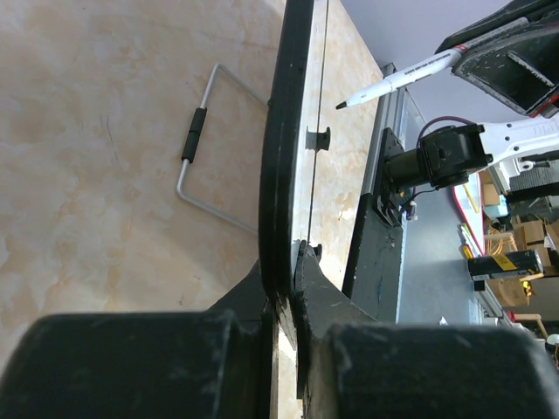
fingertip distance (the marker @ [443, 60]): 6.1 inches
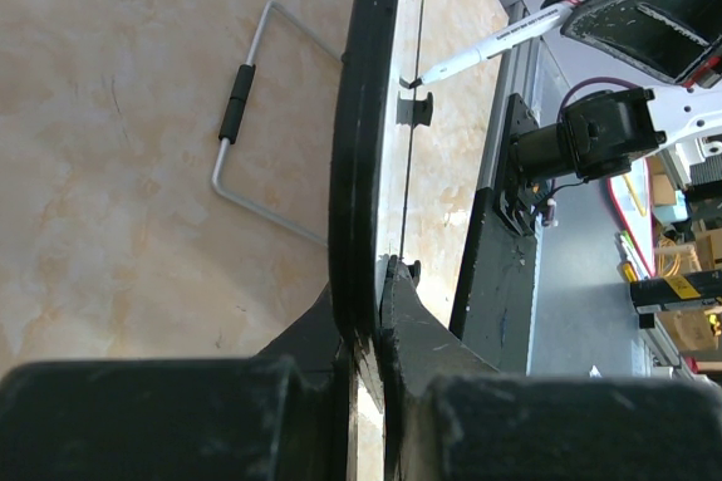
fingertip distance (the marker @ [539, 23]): 6.0 inches
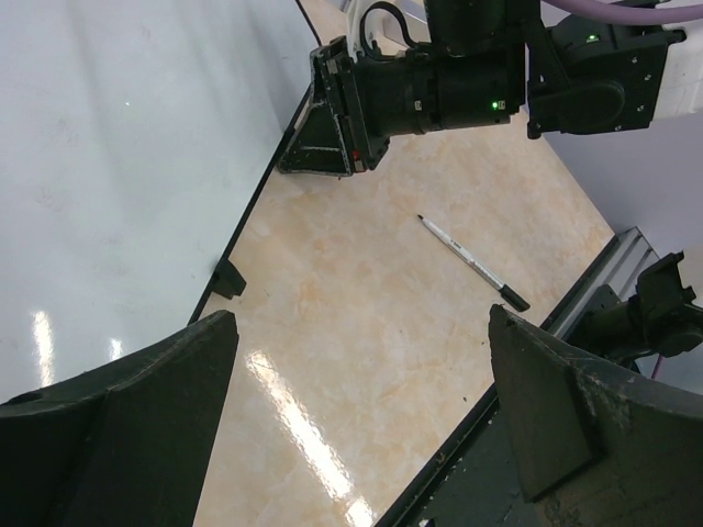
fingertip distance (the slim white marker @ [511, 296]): 15.3 inches
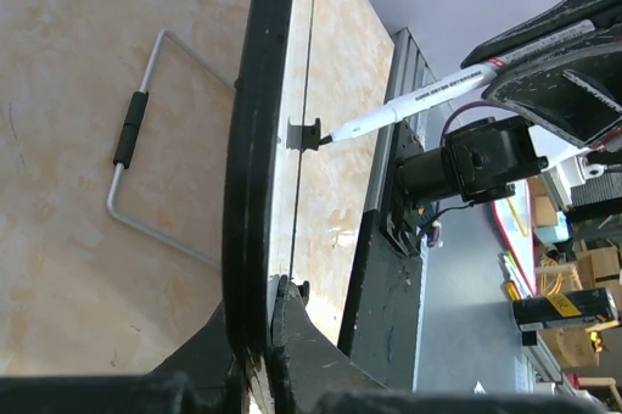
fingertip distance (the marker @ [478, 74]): 5.5 inches
